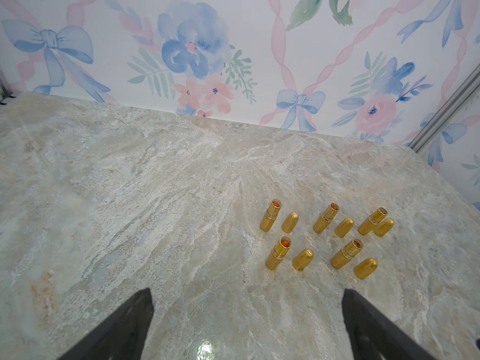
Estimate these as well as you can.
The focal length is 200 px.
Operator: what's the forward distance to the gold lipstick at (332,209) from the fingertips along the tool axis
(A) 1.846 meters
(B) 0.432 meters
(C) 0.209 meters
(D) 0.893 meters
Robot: (C)
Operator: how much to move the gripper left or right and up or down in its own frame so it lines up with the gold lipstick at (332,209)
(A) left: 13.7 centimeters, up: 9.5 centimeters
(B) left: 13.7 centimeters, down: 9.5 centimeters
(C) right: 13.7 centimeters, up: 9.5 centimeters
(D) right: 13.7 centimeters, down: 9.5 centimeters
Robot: (D)
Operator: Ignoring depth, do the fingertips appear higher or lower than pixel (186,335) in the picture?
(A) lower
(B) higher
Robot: (B)
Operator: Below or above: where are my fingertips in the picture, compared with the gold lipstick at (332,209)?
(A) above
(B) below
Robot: (B)
